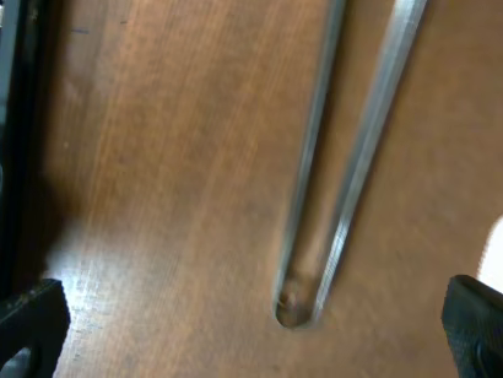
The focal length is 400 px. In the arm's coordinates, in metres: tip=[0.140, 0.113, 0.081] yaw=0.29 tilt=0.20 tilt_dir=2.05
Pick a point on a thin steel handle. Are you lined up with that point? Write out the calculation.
Thin steel handle: at (373, 120)
Where the gripper would land: (264, 180)
Offset right in the image ≈ 0.048 m
Offset up in the image ≈ 0.028 m
Image right, in the arm's axes = (cos(yaw), sin(yaw)) = (cos(0.29), sin(0.29)) = (0.958, 0.286)
Image up, in the arm's axes = (-sin(yaw), cos(yaw)) = (-0.286, 0.958)
Move = offset right × image right + offset up × image up = 0.048 × (0.958, 0.286) + 0.028 × (-0.286, 0.958) = (0.038, 0.041) m
New position = tip + move = (0.140, 0.113) + (0.038, 0.041) = (0.178, 0.154) m
Length of the move = √(0.038² + 0.041²) = 0.056 m
Lined up (within 0.02 m)? 0.056 ≥ 0.02, so no
